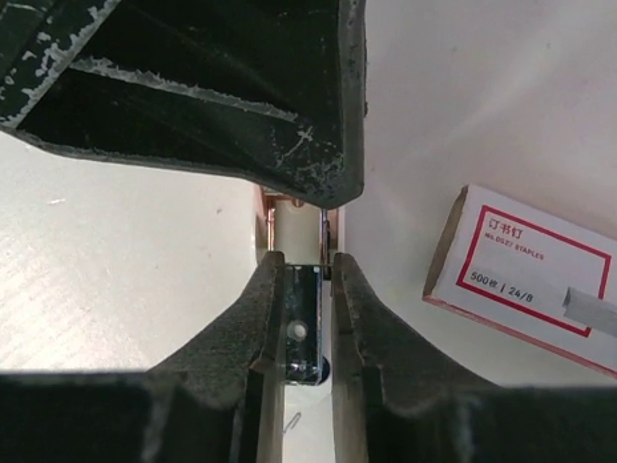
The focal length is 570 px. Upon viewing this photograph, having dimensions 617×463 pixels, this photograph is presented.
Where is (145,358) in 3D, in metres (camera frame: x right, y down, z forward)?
(-0.051, 0.040, 0.184)

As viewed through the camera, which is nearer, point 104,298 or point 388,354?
point 388,354

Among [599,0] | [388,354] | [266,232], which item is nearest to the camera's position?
[388,354]

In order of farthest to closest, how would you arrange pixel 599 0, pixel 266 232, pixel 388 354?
1. pixel 599 0
2. pixel 266 232
3. pixel 388 354

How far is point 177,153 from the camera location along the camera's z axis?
0.11m

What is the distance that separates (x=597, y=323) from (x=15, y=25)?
0.542 ft

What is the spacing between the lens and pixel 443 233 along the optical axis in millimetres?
184

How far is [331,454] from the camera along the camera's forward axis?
0.18m

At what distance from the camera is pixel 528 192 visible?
0.19 meters

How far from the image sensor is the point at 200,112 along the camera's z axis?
0.11 m

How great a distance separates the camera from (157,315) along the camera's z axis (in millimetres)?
185

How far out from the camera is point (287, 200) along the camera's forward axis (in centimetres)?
16.1

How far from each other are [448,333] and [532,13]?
0.366ft

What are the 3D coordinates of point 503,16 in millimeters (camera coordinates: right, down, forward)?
(67, -73, 190)

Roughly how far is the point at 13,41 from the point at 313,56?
0.04 m

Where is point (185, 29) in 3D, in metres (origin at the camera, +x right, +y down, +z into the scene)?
(-0.020, -0.032, 0.089)

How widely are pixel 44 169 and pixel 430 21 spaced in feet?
0.45

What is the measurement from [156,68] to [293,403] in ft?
0.41

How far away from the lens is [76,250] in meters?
0.19

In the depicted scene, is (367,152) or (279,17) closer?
(279,17)

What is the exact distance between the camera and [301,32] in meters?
0.09

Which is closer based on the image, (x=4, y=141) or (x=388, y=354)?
(x=388, y=354)

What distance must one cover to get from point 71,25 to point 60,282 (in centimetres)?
13.2
